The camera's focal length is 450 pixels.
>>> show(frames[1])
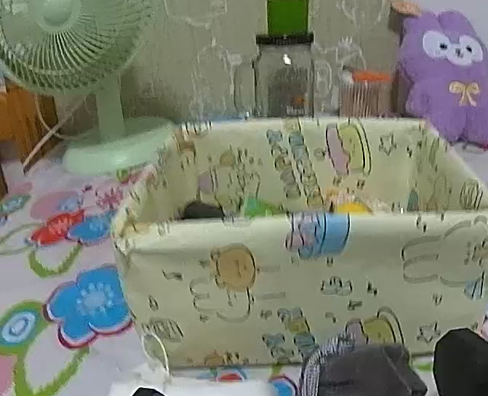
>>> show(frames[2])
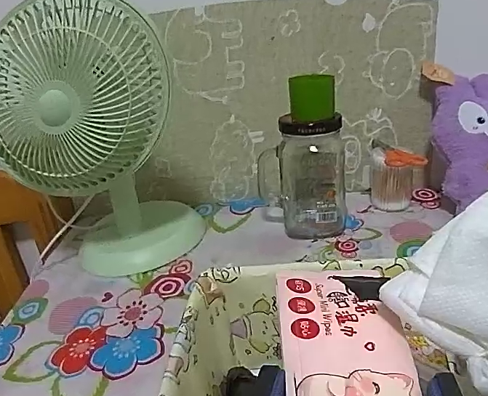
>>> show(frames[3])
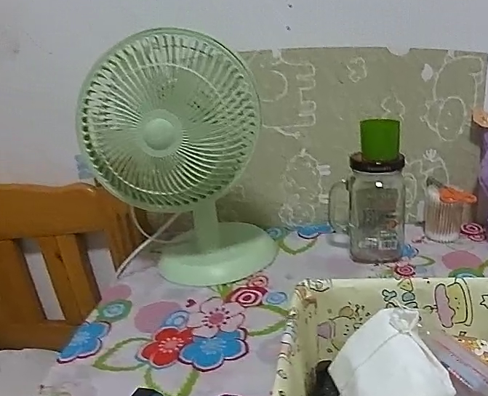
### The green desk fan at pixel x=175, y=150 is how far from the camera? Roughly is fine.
48 centimetres

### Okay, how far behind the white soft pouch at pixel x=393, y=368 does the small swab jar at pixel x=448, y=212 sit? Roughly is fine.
34 centimetres

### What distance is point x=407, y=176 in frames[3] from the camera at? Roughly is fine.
67 centimetres

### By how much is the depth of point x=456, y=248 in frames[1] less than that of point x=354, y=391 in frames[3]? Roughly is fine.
7 centimetres

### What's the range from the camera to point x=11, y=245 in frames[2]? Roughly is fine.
71 centimetres

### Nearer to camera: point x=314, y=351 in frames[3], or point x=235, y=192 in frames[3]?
Point x=314, y=351 in frames[3]

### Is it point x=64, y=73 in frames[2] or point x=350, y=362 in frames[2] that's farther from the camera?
Point x=64, y=73 in frames[2]

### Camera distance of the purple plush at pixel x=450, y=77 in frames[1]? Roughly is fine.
53 centimetres

